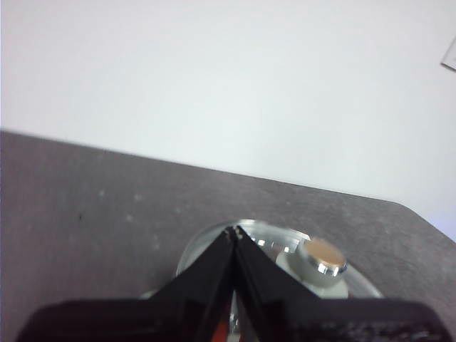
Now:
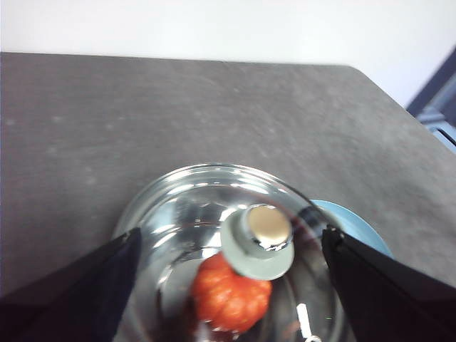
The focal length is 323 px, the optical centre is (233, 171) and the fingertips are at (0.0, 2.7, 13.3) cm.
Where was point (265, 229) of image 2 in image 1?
[322, 255]
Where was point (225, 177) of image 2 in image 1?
[281, 238]
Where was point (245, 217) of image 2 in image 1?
[303, 245]
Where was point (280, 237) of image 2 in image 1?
[335, 264]
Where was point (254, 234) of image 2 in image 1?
[311, 257]
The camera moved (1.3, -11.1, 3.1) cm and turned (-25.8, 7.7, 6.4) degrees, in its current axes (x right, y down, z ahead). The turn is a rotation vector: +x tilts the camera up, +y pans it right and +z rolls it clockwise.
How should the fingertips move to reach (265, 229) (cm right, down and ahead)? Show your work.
In image 1: (322, 255)
Lens distortion: small
Corrected for the turn = (322, 255) rotated by (25.8, -7.7, -6.4) degrees = (276, 99)
Parallax in y = 99 − 229 = -130 px
Pixels from centre = 99 − 171 = -72 px
Depth = (focal length × move down − pixels from centre × move ahead) / parallax = (323 × (-11.1) − (-72) × 3.1) / (-130) = (-3585.3 − (-223.2)) / (-130) = -3362.1 / (-130) = 25.9 cm
Right of the camera = (x − centre x) × depth / focal length = (265 − 233) × 25.9 / 323 = 2.6 cm
Down from the camera = (y − centre y) × depth / focal length = (229 − 171) × 25.9 / 323 = 4.7 cm
From the fingertips = (right, down, depth) − fingertips = (2.6, 4.7, 25.9) − (0.0, 2.7, 13.3) = (2.6, 2.0, 12.6) cm
Between the fingers? no
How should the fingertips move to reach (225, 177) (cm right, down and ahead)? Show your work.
In image 1: (281, 238)
Lens distortion: small
Corrected for the turn = (281, 238) rotated by (25.8, -7.7, -6.4) degrees = (236, 87)
Parallax in y = 87 − 177 = -90 px
Pixels from centre = 87 − 171 = -84 px
Depth = (focal length × move down − pixels from centre × move ahead) / parallax = (323 × (-11.1) − (-84) × 3.1) / (-90) = (-3585.3 − (-260.4)) / (-90) = -3324.9 / (-90) = 36.9 cm
Right of the camera = (x − centre x) × depth / focal length = (225 − 233) × 36.9 / 323 = -0.9 cm
Down from the camera = (y − centre y) × depth / focal length = (177 − 171) × 36.9 / 323 = 0.7 cm
From the fingertips = (right, down, depth) − fingertips = (-0.9, 0.7, 36.9) − (0.0, 2.7, 13.3) = (-0.9, -2.0, 23.6) cm
Between the fingers? no
